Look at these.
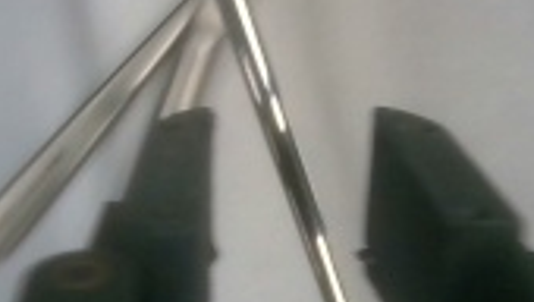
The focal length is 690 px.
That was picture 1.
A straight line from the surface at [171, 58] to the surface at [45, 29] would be 4 cm long.
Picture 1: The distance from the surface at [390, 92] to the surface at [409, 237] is 14 cm.
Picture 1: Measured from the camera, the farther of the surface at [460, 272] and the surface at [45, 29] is the surface at [45, 29].
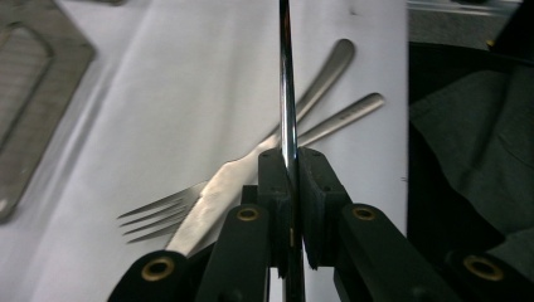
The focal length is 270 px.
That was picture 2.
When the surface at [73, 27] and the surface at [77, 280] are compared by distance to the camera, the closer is the surface at [77, 280].
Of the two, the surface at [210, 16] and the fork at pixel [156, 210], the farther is the surface at [210, 16].
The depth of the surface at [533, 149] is 23 cm.
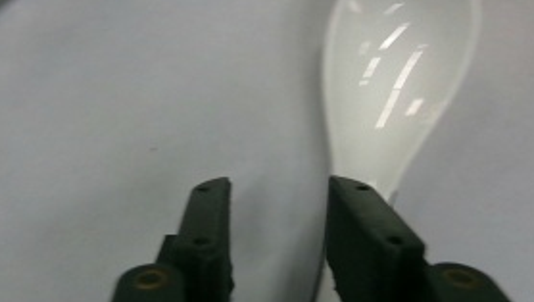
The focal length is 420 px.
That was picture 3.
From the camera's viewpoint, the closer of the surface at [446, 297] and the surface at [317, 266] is the surface at [446, 297].
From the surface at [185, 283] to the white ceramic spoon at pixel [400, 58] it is 8 cm.
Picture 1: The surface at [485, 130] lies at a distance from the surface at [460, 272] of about 16 cm.
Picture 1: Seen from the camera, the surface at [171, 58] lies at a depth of 20 cm.
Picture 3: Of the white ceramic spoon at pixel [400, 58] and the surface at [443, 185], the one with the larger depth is the surface at [443, 185].
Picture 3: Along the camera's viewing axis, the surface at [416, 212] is 13 cm out.
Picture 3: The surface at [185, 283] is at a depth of 7 cm.
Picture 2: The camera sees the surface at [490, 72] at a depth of 28 cm.
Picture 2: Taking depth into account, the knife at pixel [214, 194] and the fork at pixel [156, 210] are 4 cm apart.
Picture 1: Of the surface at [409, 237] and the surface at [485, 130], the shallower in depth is the surface at [409, 237].
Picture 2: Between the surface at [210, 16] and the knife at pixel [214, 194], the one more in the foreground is the knife at pixel [214, 194].
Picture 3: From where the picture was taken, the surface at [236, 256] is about 12 cm away.
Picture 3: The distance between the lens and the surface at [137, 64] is 13 cm.
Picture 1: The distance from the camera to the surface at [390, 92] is 22 cm.
